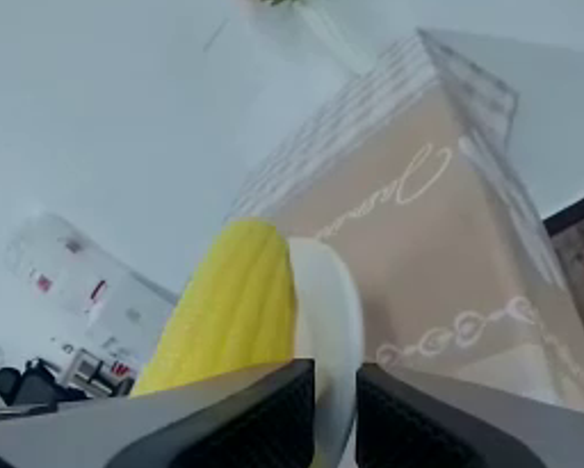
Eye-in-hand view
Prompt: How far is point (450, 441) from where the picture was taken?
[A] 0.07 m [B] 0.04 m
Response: [A]

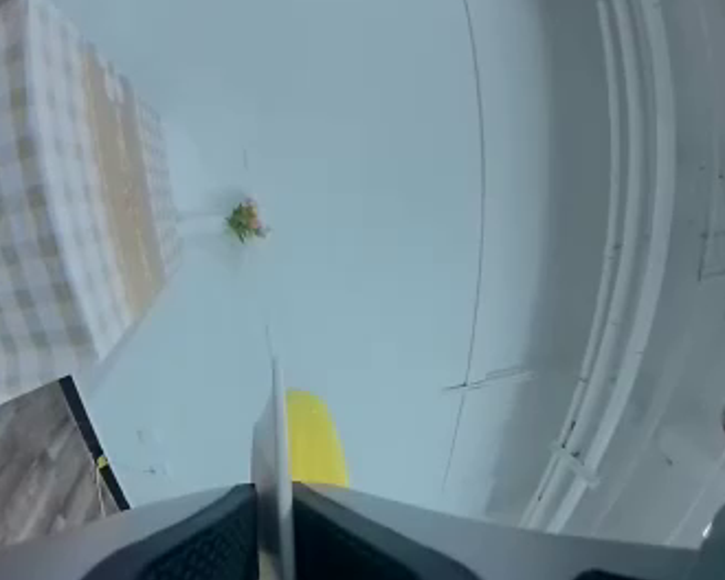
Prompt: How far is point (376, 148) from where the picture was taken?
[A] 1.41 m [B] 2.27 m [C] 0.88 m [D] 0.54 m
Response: [A]

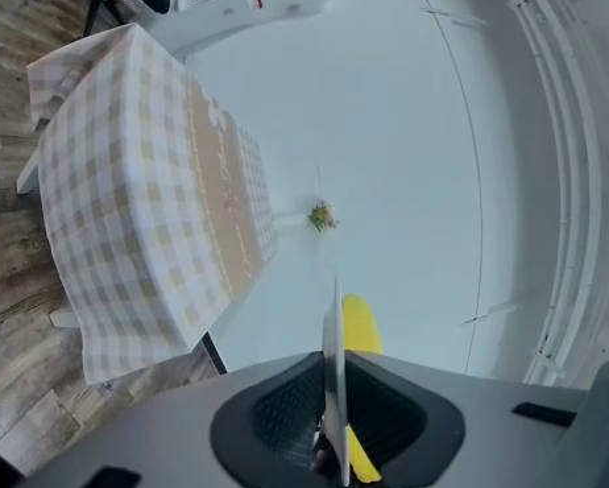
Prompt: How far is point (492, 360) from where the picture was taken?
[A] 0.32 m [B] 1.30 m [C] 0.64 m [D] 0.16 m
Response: [B]

